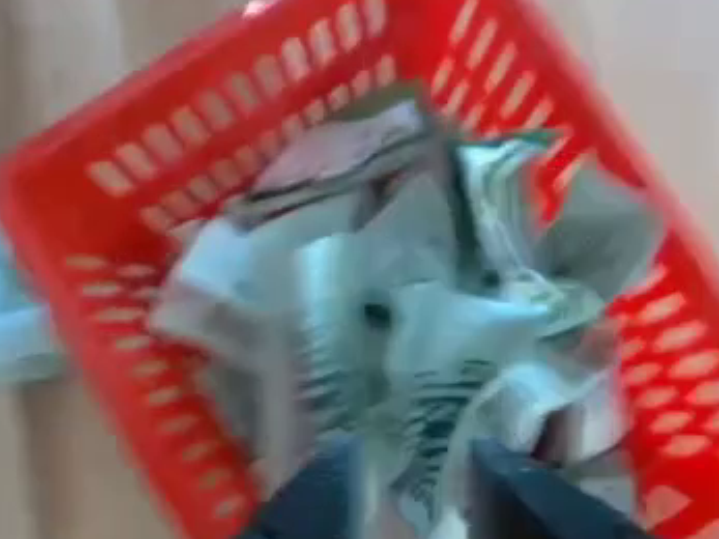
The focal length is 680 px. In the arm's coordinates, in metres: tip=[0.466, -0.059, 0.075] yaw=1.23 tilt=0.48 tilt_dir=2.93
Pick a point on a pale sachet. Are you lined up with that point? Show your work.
Pale sachet: at (411, 529)
Where the gripper would land: (420, 455)
Error right in the image ≈ -0.001 m
Error up in the image ≈ -0.014 m
Image right, in the arm's axes = (cos(yaw), sin(yaw)) = (cos(1.23), sin(1.23)) = (0.334, 0.942)
Image up, in the arm's axes = (-sin(yaw), cos(yaw)) = (-0.942, 0.334)
Move = error right · image right + error up · image up = -0.001 · (0.334, 0.942) + (-0.014) · (-0.942, 0.334) = (0.013, -0.006) m
Target = tip + move = (0.466, -0.059) + (0.013, -0.006) = (0.479, -0.065) m
Length of the move = √(0.013² + (-0.006)²) = 0.014 m
Lined up (within 0.02 m)? 0.014 < 0.02, so yes
